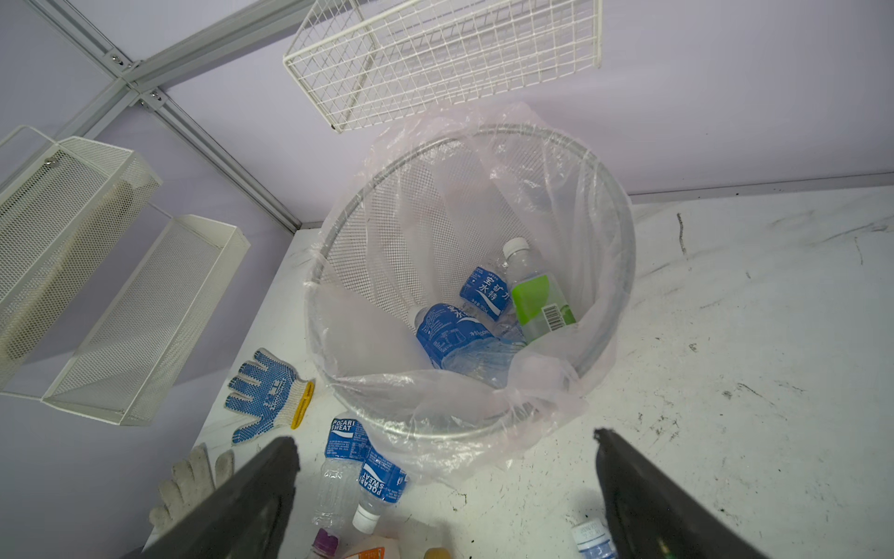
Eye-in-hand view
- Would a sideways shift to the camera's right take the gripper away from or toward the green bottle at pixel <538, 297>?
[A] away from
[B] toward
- [B]
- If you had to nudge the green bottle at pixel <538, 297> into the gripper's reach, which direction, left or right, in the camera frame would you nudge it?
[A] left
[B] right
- [A]
